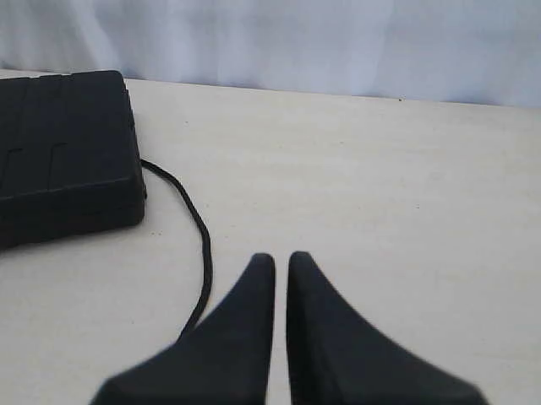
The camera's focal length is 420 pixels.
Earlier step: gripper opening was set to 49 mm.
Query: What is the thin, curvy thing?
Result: It looks like a black cord.
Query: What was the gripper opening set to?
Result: The gripper opening was set to 49 mm.
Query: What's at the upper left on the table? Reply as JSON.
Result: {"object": "black boxy case-like object"}
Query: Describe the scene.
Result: A pale tabletop holds a black, boxy, case-like object on the left, with a dark cord running from beside it toward the bottom. Two dark gripper fingers reach in from the bottom edge. Behind the table is a pale bluish-white backdrop.
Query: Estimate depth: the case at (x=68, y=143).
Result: 16.1 in
